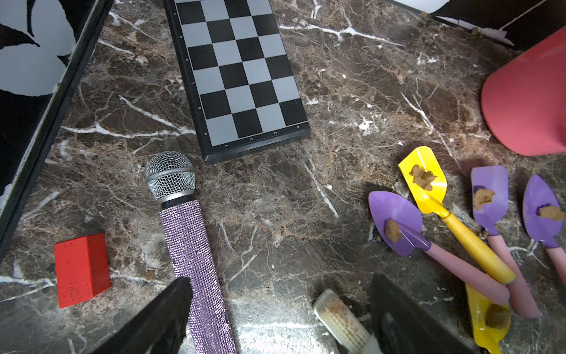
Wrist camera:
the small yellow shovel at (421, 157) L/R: Right
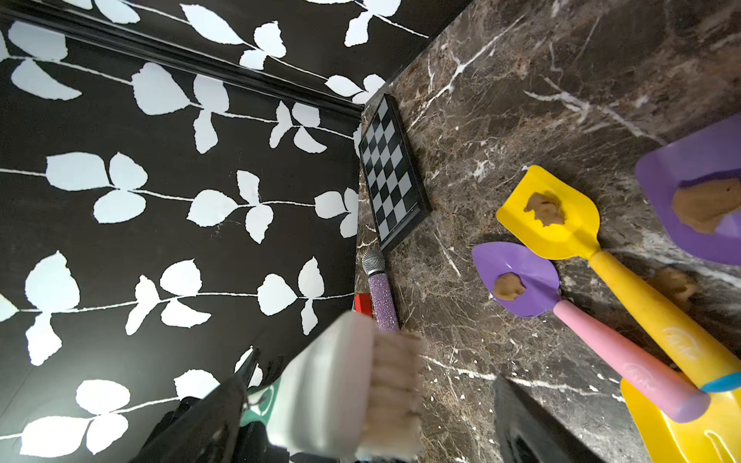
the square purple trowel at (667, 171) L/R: Right
